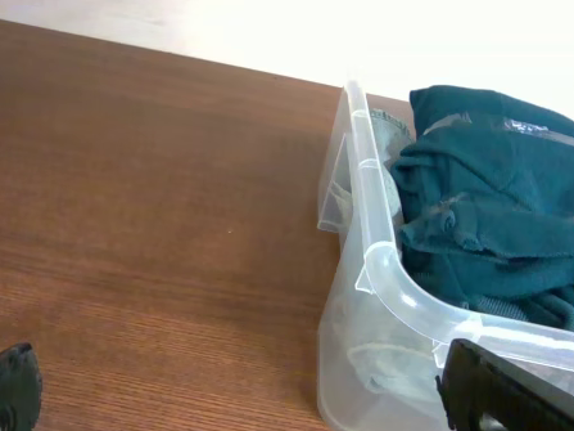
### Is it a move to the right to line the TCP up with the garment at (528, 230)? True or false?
True

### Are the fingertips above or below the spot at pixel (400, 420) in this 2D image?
Above

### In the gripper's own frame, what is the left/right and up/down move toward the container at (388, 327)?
Right by 0.052 meters, down by 0.031 meters

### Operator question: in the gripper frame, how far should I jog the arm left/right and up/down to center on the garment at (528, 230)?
Right by 0.139 meters, down by 0.023 meters

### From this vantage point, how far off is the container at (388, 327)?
Around 0.152 meters

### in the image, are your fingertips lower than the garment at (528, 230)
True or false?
True

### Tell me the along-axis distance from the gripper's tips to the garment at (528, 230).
Around 0.109 meters

